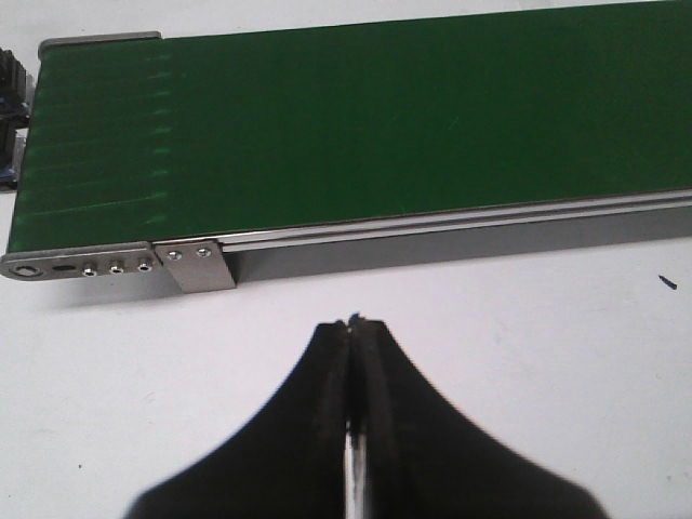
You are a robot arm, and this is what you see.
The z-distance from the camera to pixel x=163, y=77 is 34.3 cm.
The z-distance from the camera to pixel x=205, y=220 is 29.6 cm.
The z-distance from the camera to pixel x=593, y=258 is 37.1 cm.
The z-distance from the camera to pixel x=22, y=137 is 38.2 cm.
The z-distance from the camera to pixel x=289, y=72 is 34.7 cm.
